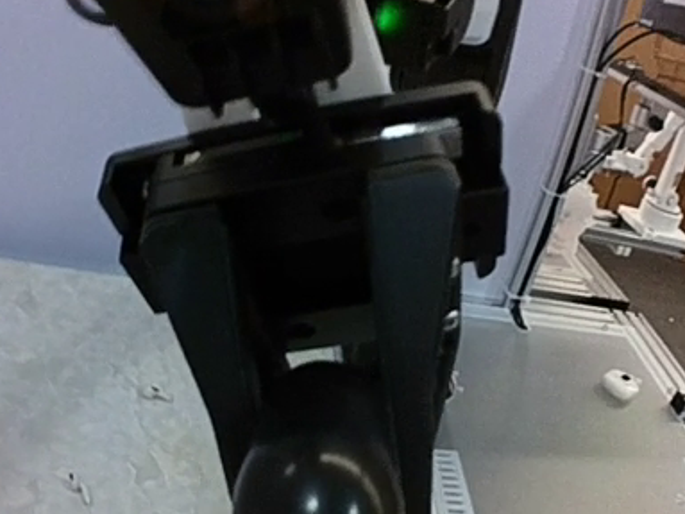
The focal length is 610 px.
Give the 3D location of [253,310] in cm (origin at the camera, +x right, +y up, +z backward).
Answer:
(-2.0, -1.2, -13.5)

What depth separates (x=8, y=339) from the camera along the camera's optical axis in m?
0.631

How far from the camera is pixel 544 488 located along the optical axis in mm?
608

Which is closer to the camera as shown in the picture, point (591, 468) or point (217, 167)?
point (217, 167)

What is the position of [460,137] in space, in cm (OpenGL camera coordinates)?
(2.8, 2.8, -14.2)

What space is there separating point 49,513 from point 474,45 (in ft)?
1.729

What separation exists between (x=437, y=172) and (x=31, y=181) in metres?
0.811

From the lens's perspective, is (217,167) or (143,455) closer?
(217,167)

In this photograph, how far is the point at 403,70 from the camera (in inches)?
9.84

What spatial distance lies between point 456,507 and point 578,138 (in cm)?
52.0

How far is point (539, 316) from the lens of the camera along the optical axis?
0.935 m

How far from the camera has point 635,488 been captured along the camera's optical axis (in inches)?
24.69

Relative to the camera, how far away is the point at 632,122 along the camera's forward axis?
90.5 centimetres

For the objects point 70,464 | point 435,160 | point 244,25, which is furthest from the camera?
point 70,464

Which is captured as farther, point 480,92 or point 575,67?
point 575,67

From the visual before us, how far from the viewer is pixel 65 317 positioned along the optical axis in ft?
2.273

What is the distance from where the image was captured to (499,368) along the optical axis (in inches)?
31.09

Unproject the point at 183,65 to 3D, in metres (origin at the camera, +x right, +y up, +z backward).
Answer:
(-0.026, 0.032, -0.097)

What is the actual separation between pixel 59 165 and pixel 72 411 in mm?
375

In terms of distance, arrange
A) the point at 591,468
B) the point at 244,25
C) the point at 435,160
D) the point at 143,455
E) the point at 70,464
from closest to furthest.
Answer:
the point at 244,25
the point at 435,160
the point at 70,464
the point at 143,455
the point at 591,468

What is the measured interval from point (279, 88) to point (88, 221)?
797 millimetres

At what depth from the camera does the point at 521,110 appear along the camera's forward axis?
2.612ft
